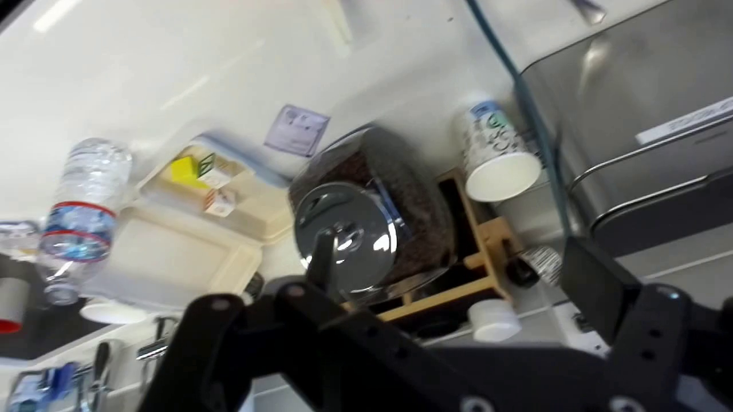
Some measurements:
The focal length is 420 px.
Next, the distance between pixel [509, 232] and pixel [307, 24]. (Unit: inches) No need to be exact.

15 inches

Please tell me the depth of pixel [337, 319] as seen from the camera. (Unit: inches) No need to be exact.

4 inches

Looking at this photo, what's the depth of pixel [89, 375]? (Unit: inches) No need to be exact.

40 inches

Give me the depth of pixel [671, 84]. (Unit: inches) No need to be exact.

16 inches

